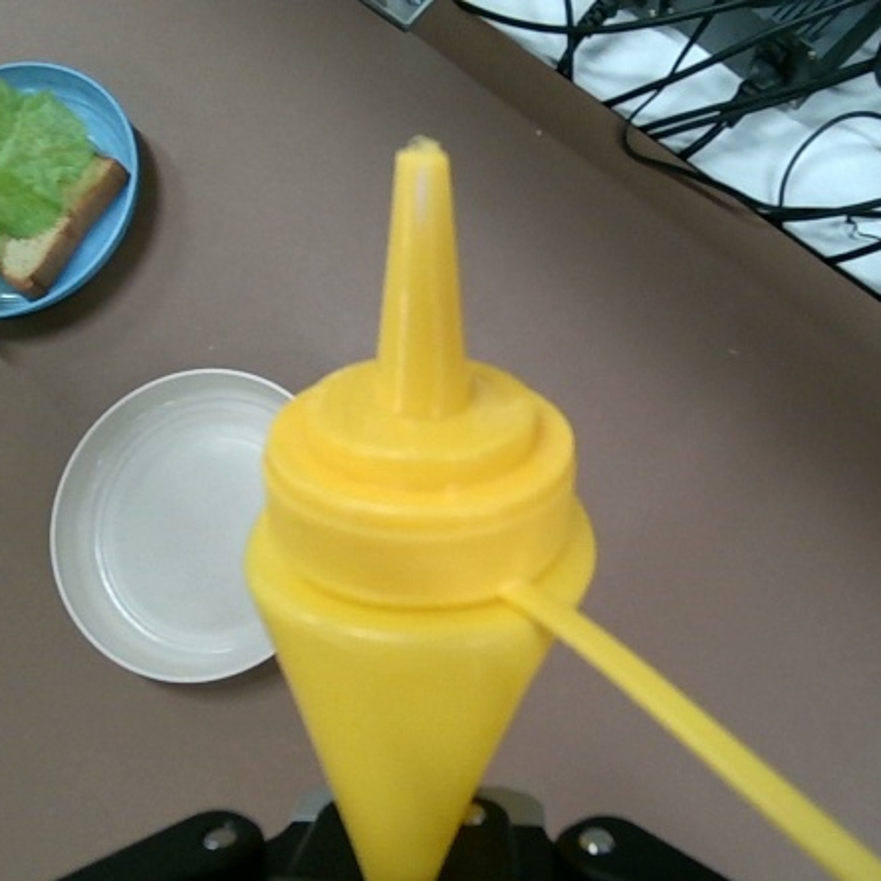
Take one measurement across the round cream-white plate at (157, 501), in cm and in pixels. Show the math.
Real span ≈ 19.3 cm
Edge pixels: (156, 676), (175, 375)
Span in pixels = √((175 − 156)² + (676 − 375)²) = 302 px
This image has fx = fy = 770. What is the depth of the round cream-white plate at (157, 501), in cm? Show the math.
Depth = focal length × real span / span in pixels = 770 × 19.3 / 302 = 49.2 cm
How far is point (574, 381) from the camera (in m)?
0.493
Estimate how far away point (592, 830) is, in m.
0.111
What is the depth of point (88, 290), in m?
0.547
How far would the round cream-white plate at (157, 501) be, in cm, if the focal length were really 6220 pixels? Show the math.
Depth = focal length × real span / span in pixels = 6220 × 19.3 / 302 = 397.5 cm
